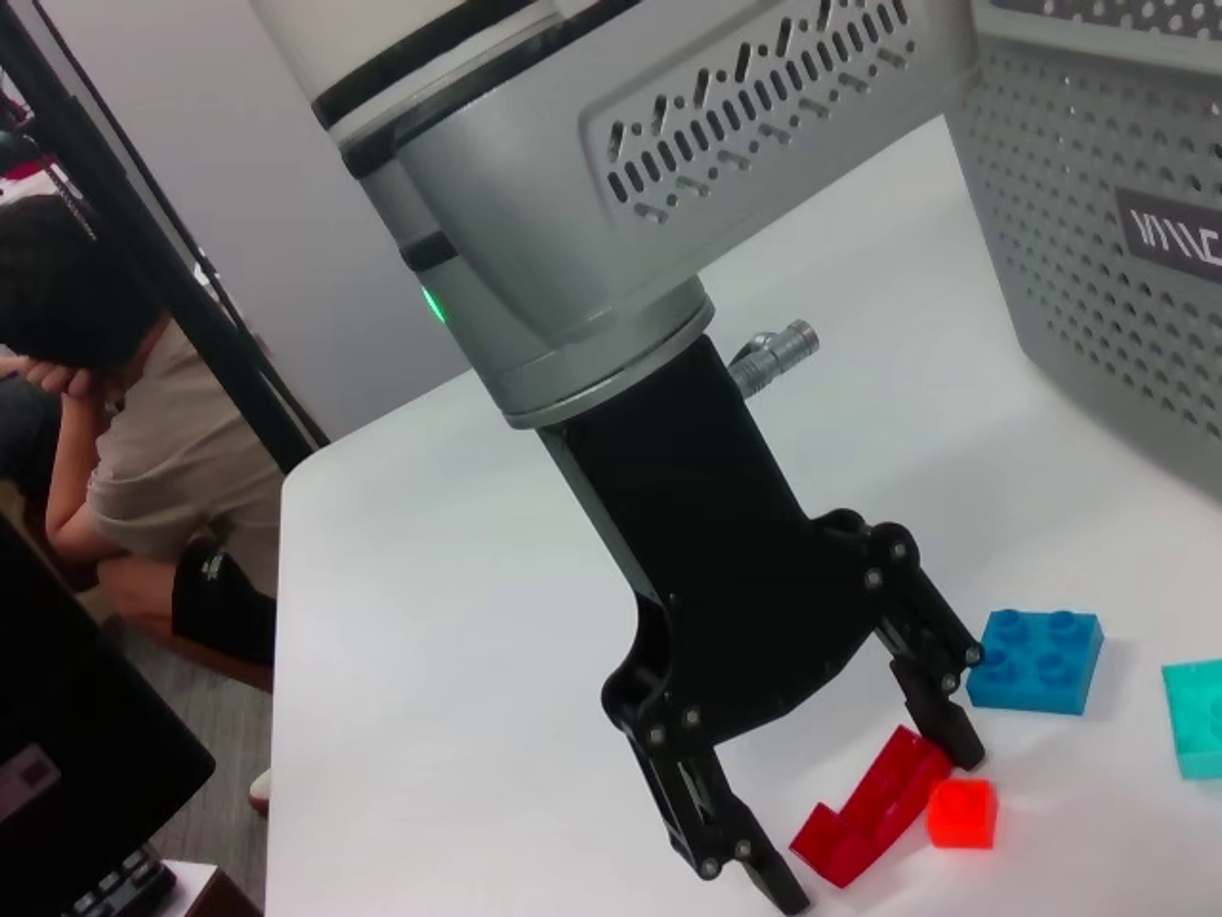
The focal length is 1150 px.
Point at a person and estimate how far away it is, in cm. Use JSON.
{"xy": [115, 430], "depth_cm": 136.0}
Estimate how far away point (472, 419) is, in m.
0.665
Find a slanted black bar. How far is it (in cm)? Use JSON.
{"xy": [153, 241], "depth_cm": 96.6}
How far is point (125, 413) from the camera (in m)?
1.350
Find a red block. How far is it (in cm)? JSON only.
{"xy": [875, 801], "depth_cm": 32.4}
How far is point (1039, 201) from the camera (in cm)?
37.2
